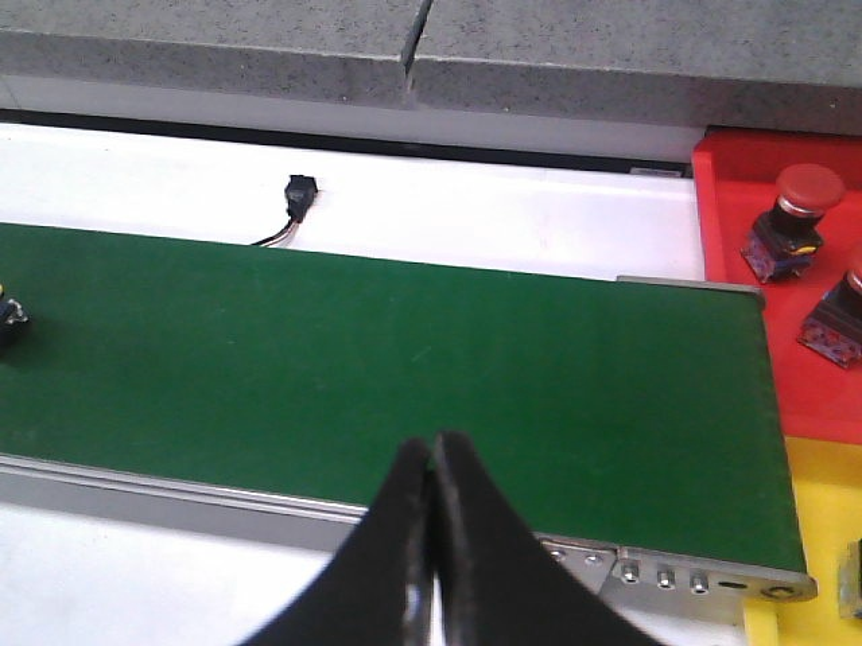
Query: Tell me the distance from the camera to the red button at (x=810, y=187).
Result: 395 mm.
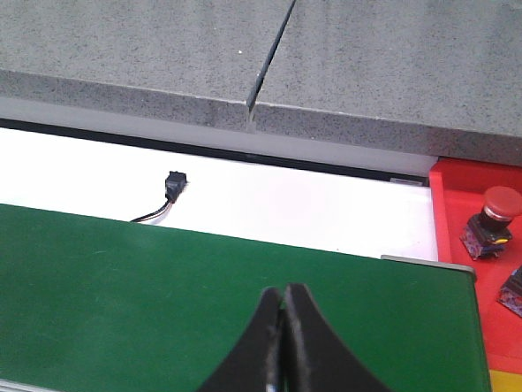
Query: Tell me the distance from the camera to the red tray at (x=521, y=347).
Result: 389 mm.
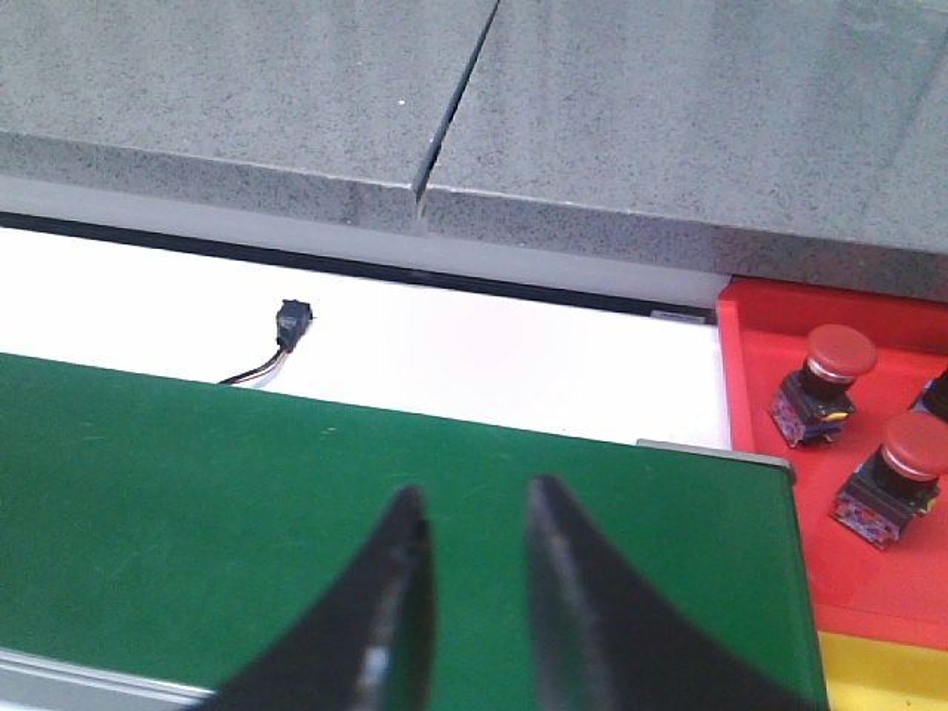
Query: Tell me the distance from the camera to the red button at (x=840, y=348).
Result: 412 mm.
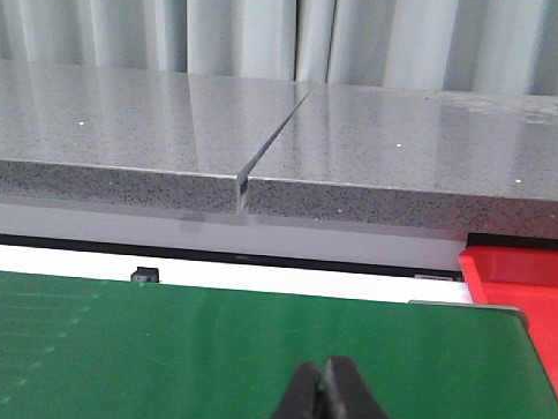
Query: Tell me the distance from the camera to the green conveyor belt at (x=156, y=366).
Result: 312 mm.
